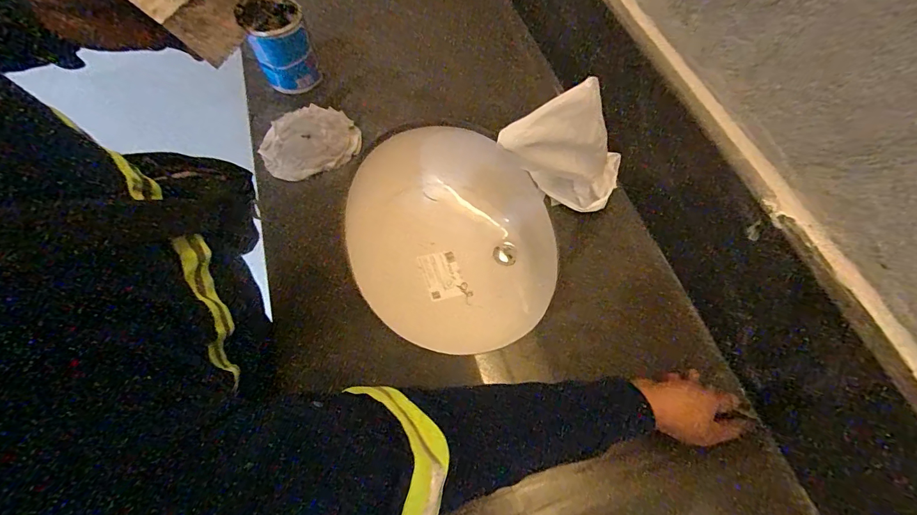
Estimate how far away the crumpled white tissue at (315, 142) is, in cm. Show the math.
Endpoints: (261, 159), (357, 125)
True size ≈ 18.4 cm
Size in pixels = √((357 − 261)² + (159 − 125)²) = 102 px
Focal length ≈ 420 px
Distance from the camera = focal length × true size / size in pixels = 420 × 18.4 / 102 = 75.8 cm
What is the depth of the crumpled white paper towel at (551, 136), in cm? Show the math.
Endpoints: (542, 105), (603, 208)
True size ≈ 17.2 cm
Size in pixels = √((603 − 542)² + (208 − 105)²) = 120 px
Distance from the camera = focal length × true size / size in pixels = 420 × 17.2 / 120 = 60.2 cm
